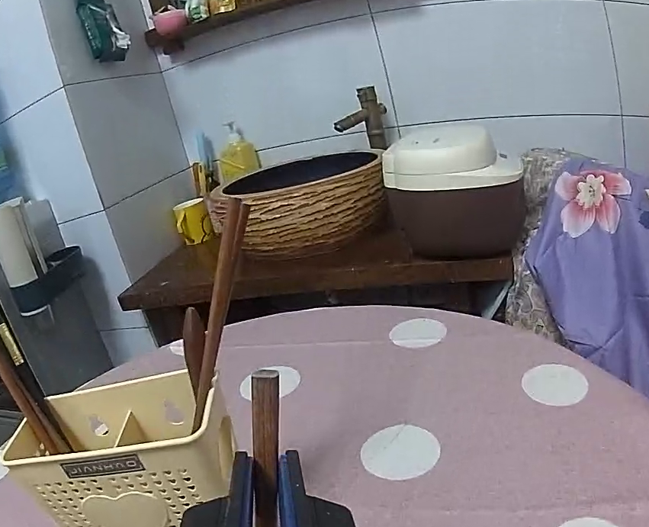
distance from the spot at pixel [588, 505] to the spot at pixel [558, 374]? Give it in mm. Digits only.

171

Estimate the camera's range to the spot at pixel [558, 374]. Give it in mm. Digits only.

435

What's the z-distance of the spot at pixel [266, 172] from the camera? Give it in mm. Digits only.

1128

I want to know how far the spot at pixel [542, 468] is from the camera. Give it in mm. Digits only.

328

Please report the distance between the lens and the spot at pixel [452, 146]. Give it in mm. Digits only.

684

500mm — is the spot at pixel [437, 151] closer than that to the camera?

No

